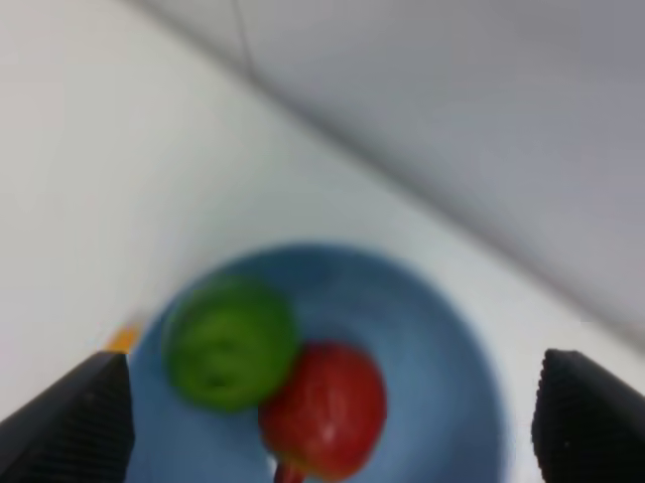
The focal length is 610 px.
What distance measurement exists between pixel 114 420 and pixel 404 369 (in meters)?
0.25

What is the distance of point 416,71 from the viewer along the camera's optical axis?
31.9 centimetres

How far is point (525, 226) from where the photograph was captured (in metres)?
0.37

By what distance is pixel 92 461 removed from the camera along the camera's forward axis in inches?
3.97

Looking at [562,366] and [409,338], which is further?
[409,338]

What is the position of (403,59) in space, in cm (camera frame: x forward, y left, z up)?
(31.7, -4.3, 9.6)

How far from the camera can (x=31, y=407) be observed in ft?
0.30

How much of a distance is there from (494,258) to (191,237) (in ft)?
0.63

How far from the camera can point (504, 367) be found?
345mm

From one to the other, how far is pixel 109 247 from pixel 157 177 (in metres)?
0.06

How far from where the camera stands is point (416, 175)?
1.307 feet

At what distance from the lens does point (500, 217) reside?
1.237 ft

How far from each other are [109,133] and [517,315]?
30.2 centimetres

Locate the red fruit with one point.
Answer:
(328, 408)

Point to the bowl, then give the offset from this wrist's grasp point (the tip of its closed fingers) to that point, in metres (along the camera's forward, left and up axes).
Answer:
(433, 343), offset (0.227, -0.060, -0.026)

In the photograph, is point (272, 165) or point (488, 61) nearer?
point (488, 61)

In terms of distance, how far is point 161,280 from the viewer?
1.275 feet

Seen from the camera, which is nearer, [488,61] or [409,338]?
[488,61]

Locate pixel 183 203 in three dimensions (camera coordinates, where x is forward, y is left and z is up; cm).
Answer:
(40.8, 9.2, 2.8)
